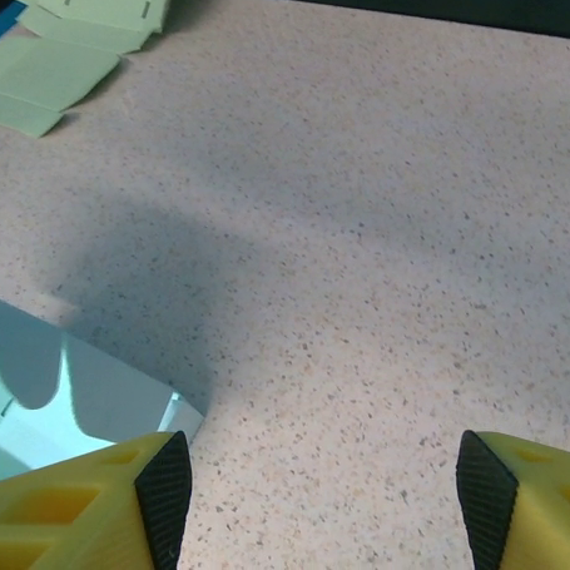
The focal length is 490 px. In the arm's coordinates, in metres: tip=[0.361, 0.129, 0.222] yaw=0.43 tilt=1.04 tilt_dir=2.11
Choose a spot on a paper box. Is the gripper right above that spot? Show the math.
Paper box: pixel (45, 400)
Spot straight below the gripper: (391, 543)
Gap right in the picture ≈ -0.120 m
Gap up in the picture ≈ 0.040 m
Picture right, in the arm's axes = (cos(yaw), sin(yaw)) = (cos(0.43), sin(0.43)) = (0.909, 0.417)
Picture up, in the arm's axes = (-sin(yaw), cos(yaw)) = (-0.417, 0.909)
Move = gap right × picture right + gap up × picture up = -0.120 × (0.909, 0.417) + 0.040 × (-0.417, 0.909) = (-0.126, -0.014) m
Goal = tip + move = (0.361, 0.129) + (-0.126, -0.014) = (0.235, 0.115) m
Length of the move = √((-0.126)² + (-0.014)²) = 0.127 m
Lined up (within 0.02 m)? 0.127 ≥ 0.02, so no
